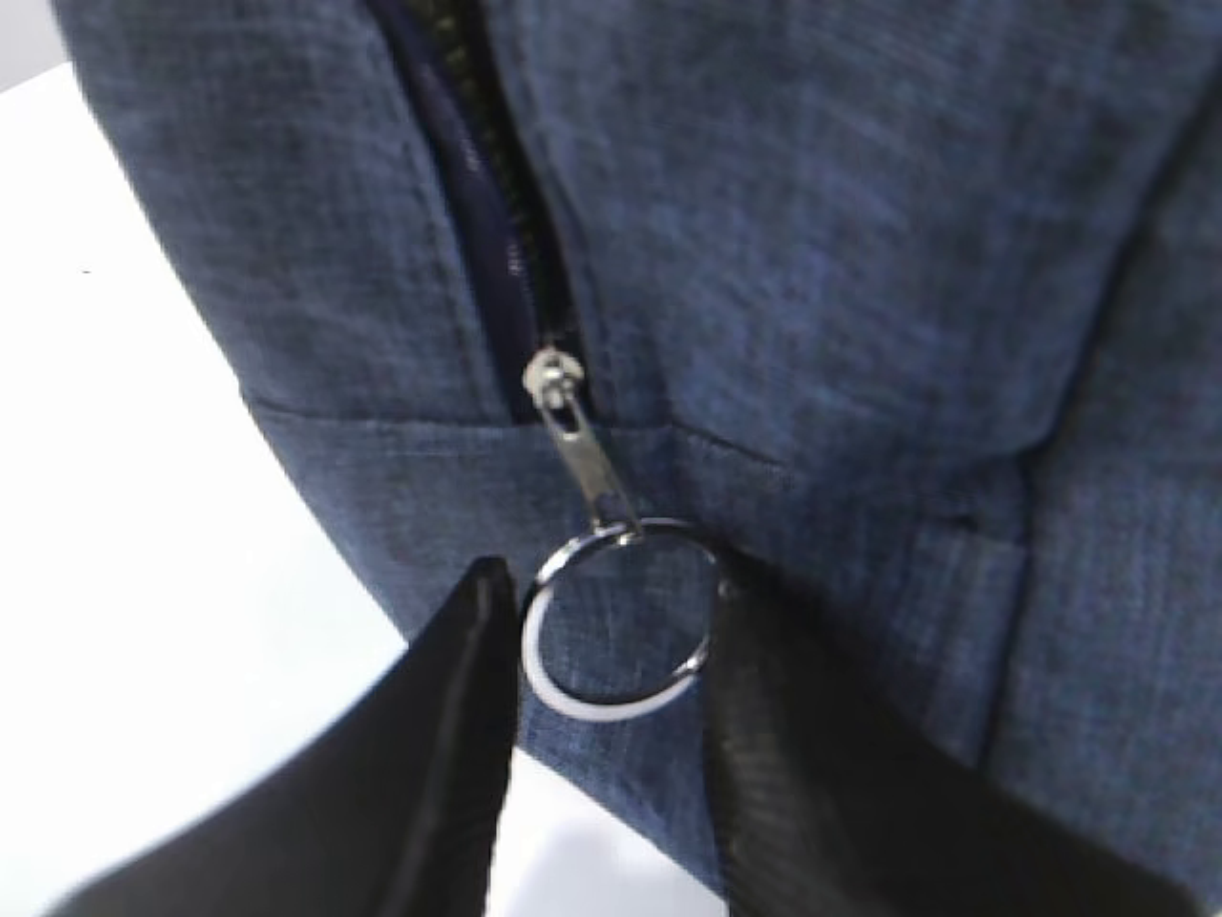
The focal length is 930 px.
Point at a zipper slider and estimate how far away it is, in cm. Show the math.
Pixel: (554, 377)
Edge pixels: (541, 351), (634, 539)
Span in the image = sqrt((634 - 541)**2 + (539 - 351)**2) = 210 px
True span ~ 2.5 cm
Depth = focal length * true span / span in the image = 930 * 2.5 / 210 = 11.1 cm
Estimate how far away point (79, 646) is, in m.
0.231
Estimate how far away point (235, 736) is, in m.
0.200
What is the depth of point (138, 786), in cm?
19.8
